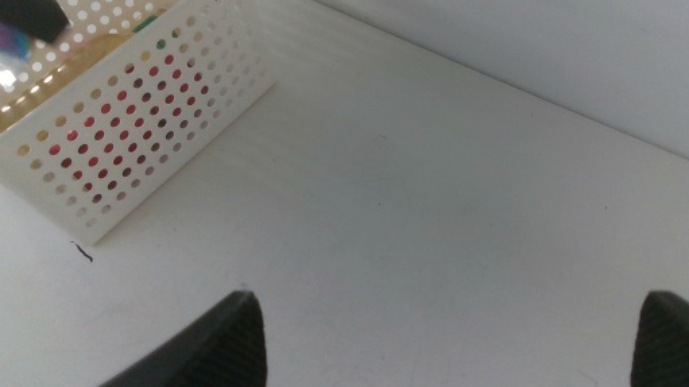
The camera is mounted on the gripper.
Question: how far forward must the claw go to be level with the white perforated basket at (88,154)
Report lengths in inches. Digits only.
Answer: 12.7

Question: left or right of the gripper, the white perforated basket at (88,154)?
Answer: left

